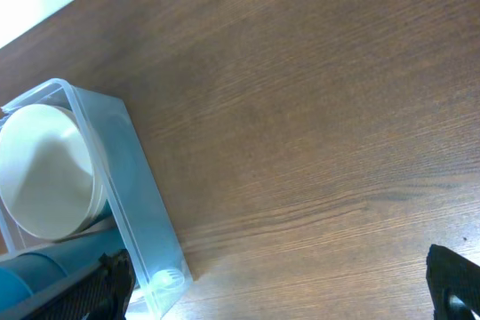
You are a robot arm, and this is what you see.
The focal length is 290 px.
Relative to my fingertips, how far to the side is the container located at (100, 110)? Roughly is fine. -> My estimate is 0.22 m left.
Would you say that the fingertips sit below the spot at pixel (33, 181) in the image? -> Yes.
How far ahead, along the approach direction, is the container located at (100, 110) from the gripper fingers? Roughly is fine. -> 0.28 m from the fingertips.
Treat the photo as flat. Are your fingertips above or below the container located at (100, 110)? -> In the photo, the fingertips are below the container located at (100, 110).
